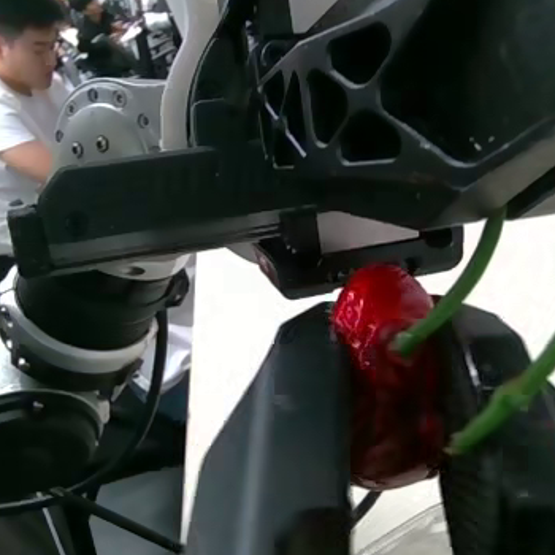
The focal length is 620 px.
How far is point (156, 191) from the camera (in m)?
0.101
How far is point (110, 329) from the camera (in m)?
0.253
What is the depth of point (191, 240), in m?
0.104
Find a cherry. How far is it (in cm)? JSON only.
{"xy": [378, 365], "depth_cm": 7.5}
